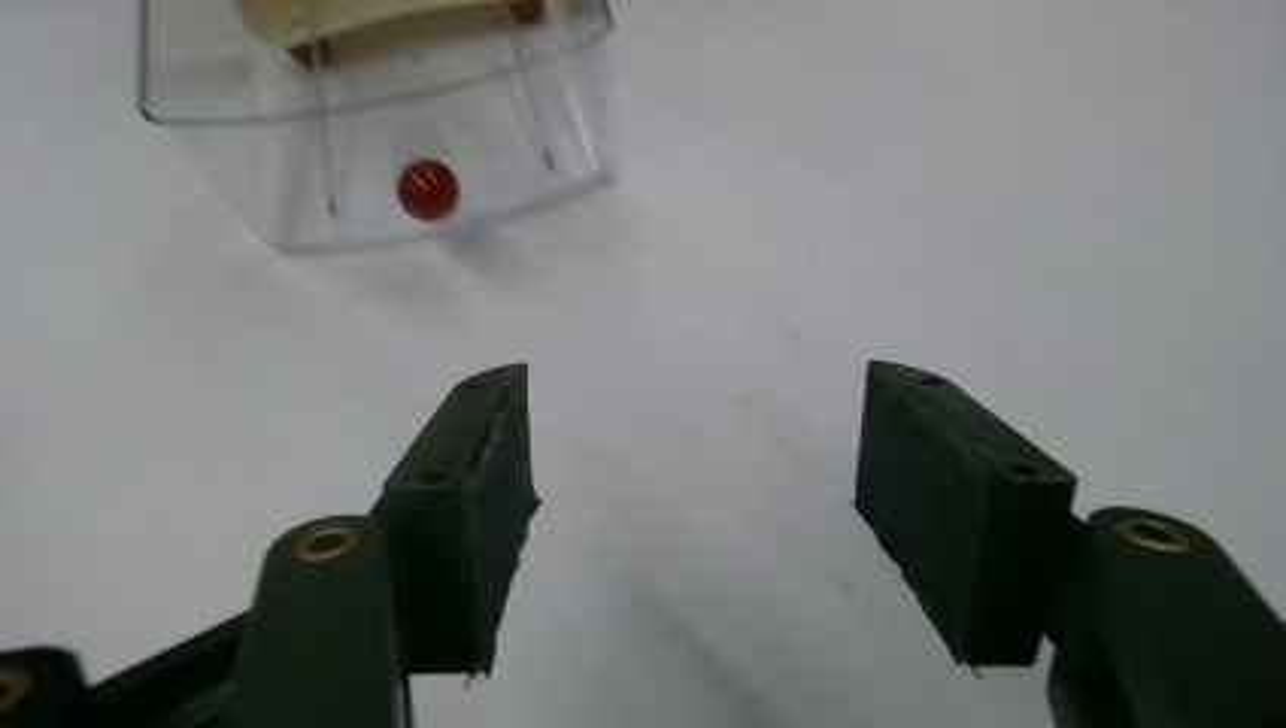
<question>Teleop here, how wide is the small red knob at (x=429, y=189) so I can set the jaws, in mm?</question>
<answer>15 mm</answer>
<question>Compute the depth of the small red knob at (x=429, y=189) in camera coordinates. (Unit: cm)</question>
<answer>18.0 cm</answer>
